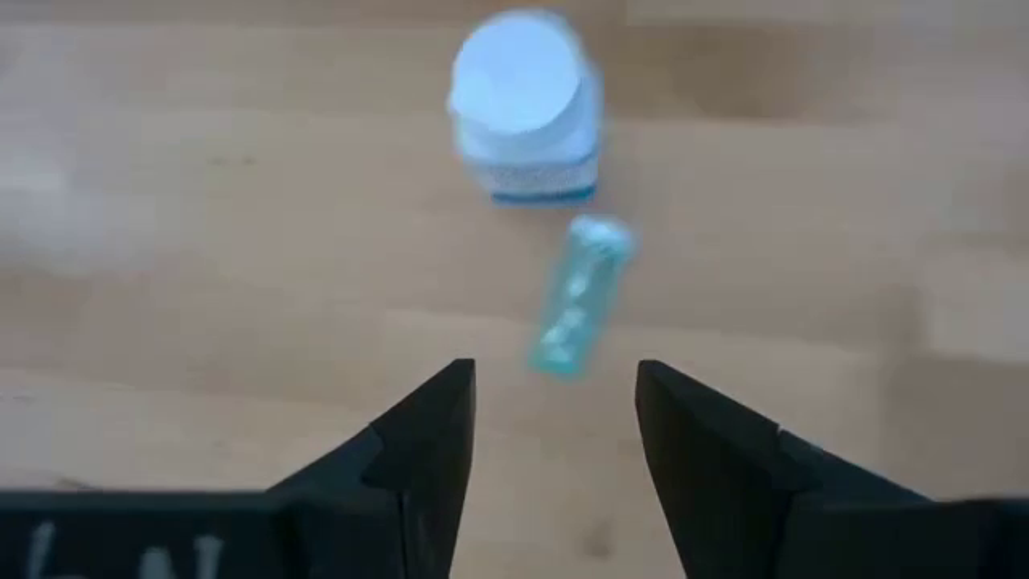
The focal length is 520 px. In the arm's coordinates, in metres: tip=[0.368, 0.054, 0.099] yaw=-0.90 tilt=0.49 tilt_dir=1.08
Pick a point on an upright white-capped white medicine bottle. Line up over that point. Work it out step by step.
Upright white-capped white medicine bottle: at (526, 110)
Where the gripper would land: (592, 351)
Offset right in the image: about -0.013 m
Offset up in the image: about 0.070 m
Image right, in the arm's axes = (cos(yaw), sin(yaw)) = (cos(-0.90), sin(-0.90)) = (0.622, -0.783)
Image up, in the arm's axes = (-sin(yaw), cos(yaw)) = (0.783, 0.622)
Move = offset right * image right + offset up * image up = -0.013 * (0.622, -0.783) + 0.070 * (0.783, 0.622) = (0.047, 0.054) m
Goal = tip + move = (0.368, 0.054) + (0.047, 0.054) = (0.415, 0.108) m
Distance to move = sqrt(0.047^2 + 0.054^2) = 0.072 m
Already lined up (within 0.02 m)? 0.072 >= 0.02, so no
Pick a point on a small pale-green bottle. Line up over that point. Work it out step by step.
Small pale-green bottle: at (574, 301)
Where the gripper would land: (592, 351)
Offset right in the image: about -0.007 m
Offset up in the image: about 0.021 m
Image right, in the arm's axes = (cos(yaw), sin(yaw)) = (cos(-0.90), sin(-0.90)) = (0.622, -0.783)
Image up, in the arm's axes = (-sin(yaw), cos(yaw)) = (0.783, 0.622)
Move = offset right * image right + offset up * image up = -0.007 * (0.622, -0.783) + 0.021 * (0.783, 0.622) = (0.012, 0.019) m
Goal = tip + move = (0.368, 0.054) + (0.012, 0.019) = (0.380, 0.073) m
Distance to move = sqrt(0.012^2 + 0.019^2) = 0.022 m
Already lined up (within 0.02 m)? 0.022 >= 0.02, so no
